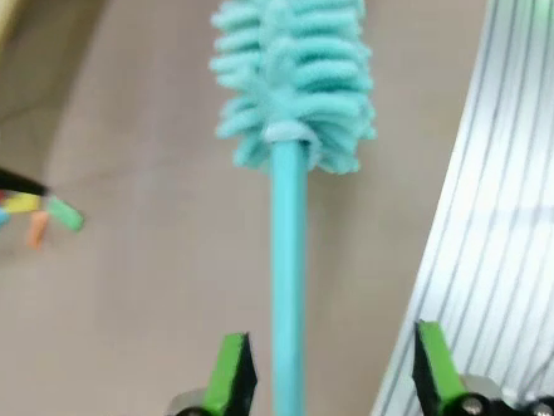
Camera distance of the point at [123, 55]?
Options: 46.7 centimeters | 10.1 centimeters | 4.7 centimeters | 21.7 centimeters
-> 46.7 centimeters
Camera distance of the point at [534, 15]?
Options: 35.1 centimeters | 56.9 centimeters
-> 56.9 centimeters
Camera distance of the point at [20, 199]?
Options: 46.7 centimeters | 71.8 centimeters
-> 46.7 centimeters
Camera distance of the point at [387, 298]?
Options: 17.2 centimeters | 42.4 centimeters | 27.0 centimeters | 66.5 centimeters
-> 42.4 centimeters
